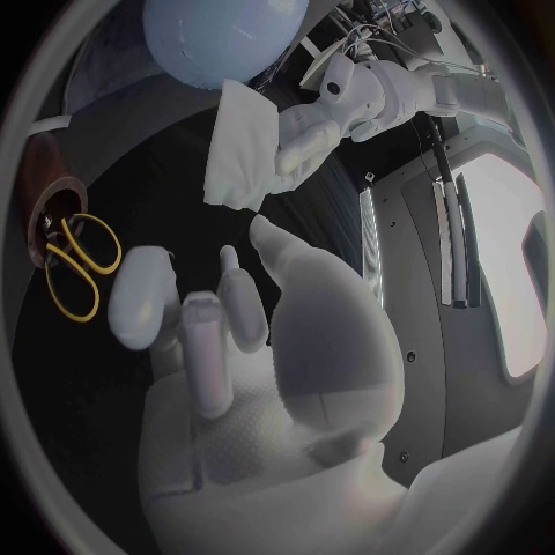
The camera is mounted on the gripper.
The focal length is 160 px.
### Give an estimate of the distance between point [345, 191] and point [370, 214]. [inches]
23.8 in

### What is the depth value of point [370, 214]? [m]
2.222 m

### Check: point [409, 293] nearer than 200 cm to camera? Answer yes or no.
Yes

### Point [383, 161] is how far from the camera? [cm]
219.0 cm

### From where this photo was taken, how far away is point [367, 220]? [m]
2.204 m

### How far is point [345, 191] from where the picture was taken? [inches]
80.7 in

